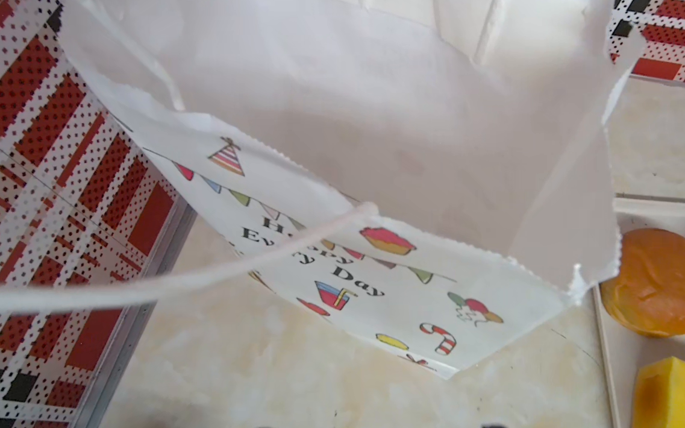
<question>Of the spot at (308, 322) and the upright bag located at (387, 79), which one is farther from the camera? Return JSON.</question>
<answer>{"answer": "spot at (308, 322)"}</answer>
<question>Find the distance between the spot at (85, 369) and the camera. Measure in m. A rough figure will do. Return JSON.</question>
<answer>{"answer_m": 0.41}</answer>
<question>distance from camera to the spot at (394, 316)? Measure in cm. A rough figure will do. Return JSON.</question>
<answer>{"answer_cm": 23}</answer>
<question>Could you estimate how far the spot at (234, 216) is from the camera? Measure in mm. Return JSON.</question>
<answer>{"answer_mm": 217}</answer>
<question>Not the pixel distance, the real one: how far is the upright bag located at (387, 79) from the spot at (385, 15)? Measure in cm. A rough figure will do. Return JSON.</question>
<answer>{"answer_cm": 5}</answer>
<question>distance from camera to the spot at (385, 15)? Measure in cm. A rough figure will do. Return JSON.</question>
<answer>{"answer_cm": 23}</answer>
